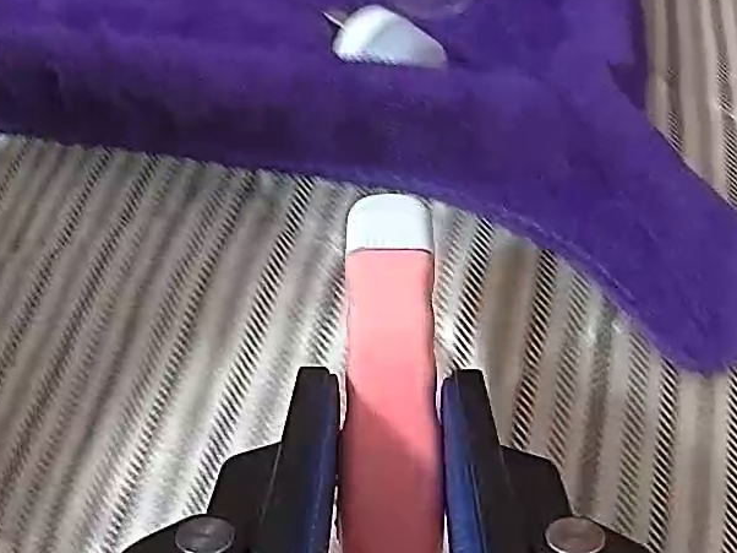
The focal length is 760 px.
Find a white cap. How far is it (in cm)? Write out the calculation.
Location: (392, 225)
Edges: (347, 224), (433, 221)
Apparent size = √((433 - 347)² + (224 - 221)²) = 86 px
Real size ≈ 1.6 cm
Depth = focal length · real size / apparent size = 760 · 1.6 / 86 = 14.1 cm
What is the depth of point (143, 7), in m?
0.247
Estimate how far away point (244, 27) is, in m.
0.234
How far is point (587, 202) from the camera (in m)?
0.162
